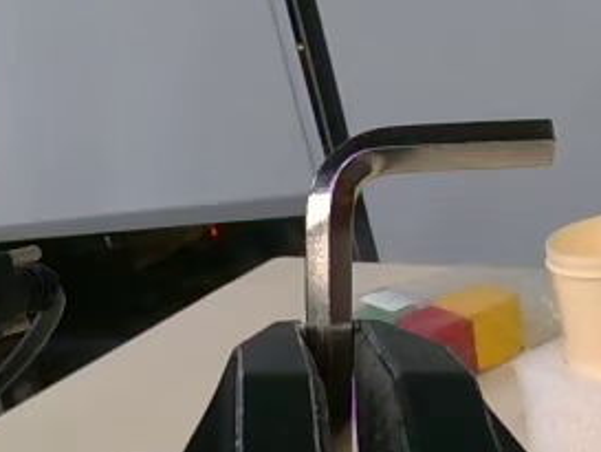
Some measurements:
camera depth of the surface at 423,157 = 10.1 centimeters
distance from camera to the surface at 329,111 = 109.7 centimeters
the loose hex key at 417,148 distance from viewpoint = 10.0 centimeters
